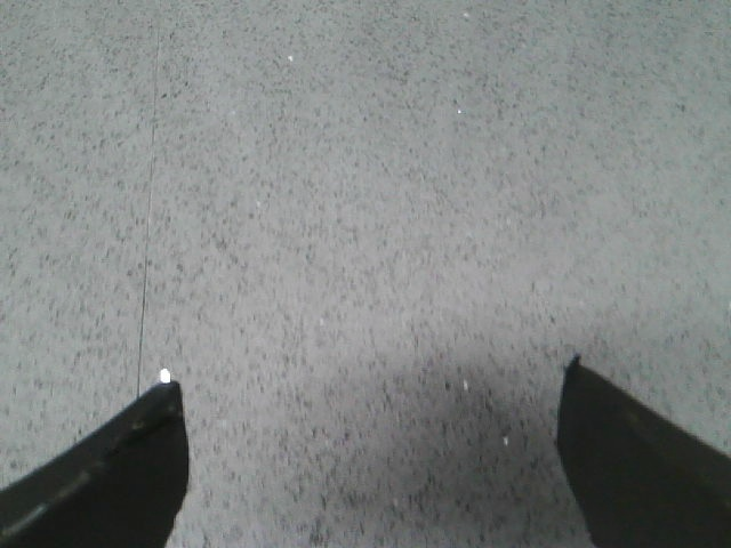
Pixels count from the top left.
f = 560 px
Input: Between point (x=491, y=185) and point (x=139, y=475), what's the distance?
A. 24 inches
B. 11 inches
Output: B.
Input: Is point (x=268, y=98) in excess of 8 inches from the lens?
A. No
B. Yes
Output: B.
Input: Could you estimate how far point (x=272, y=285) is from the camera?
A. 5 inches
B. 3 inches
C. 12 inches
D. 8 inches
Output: C.
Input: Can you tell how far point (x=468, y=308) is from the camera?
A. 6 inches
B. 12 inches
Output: B.
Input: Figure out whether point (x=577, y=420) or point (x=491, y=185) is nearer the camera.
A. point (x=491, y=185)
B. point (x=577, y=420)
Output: B.
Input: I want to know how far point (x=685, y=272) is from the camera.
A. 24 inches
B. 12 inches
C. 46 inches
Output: B.
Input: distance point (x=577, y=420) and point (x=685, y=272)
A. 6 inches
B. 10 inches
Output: B.
